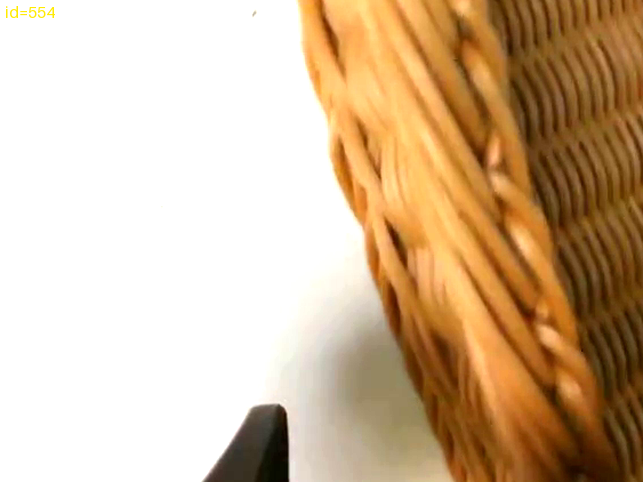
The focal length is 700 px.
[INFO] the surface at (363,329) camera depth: 17.4 cm
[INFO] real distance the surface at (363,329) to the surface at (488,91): 6.9 cm
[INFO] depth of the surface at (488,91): 13.2 cm
